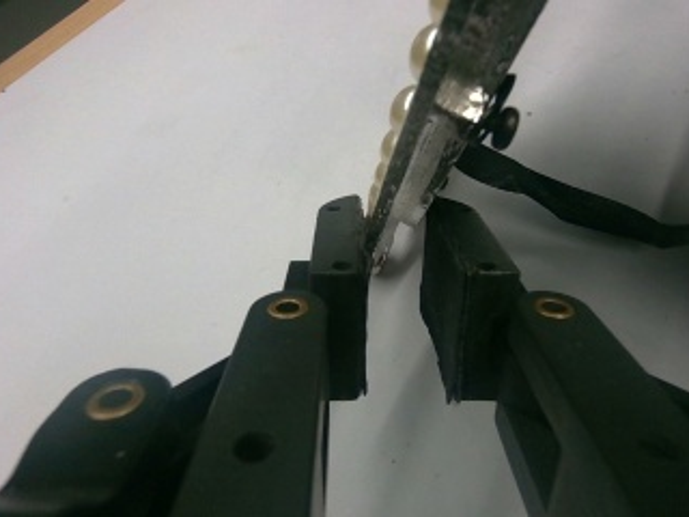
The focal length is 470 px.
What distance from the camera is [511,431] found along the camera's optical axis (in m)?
0.077

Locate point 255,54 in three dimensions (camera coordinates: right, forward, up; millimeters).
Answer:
(-49, 261, 113)

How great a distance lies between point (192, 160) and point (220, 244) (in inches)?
2.26

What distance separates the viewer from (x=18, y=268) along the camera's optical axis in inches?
7.66

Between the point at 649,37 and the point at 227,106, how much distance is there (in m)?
0.192

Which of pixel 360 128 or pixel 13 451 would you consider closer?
pixel 13 451

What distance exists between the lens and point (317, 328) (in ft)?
0.238

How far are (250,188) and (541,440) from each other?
0.488ft

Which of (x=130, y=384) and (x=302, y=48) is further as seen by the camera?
(x=302, y=48)

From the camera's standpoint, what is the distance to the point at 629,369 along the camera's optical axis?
6.2 centimetres

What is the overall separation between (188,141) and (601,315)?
187mm

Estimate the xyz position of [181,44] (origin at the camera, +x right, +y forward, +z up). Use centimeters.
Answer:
(-9.9, 29.0, 13.2)

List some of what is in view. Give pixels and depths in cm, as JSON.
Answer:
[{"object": "thin black ribbon", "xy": [606, 212], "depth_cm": 14.3}]

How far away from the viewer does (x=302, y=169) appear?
0.190 m

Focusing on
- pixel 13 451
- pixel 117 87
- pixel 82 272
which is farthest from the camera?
pixel 117 87

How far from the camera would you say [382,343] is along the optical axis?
0.449ft

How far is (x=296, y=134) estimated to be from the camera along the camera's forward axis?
0.205 metres

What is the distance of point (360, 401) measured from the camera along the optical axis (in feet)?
0.419
